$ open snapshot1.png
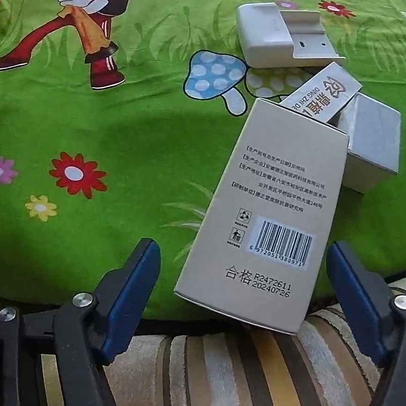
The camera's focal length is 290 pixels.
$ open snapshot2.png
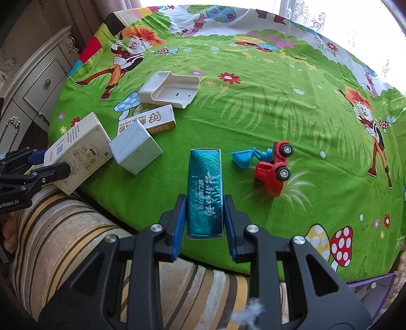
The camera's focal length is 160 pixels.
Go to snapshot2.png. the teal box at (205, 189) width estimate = 2.6 cm
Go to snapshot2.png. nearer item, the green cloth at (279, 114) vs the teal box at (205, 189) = the teal box
